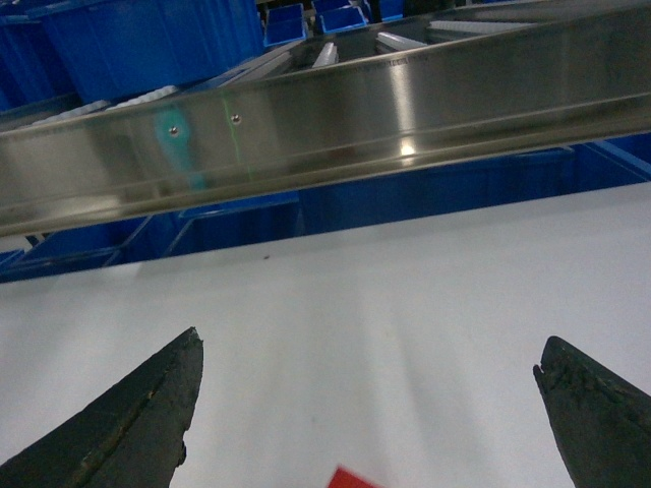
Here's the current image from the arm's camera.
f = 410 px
axial distance tip to the red magnetic block	5 cm
the red magnetic block height off gripper centerline, wrist view	14 cm down
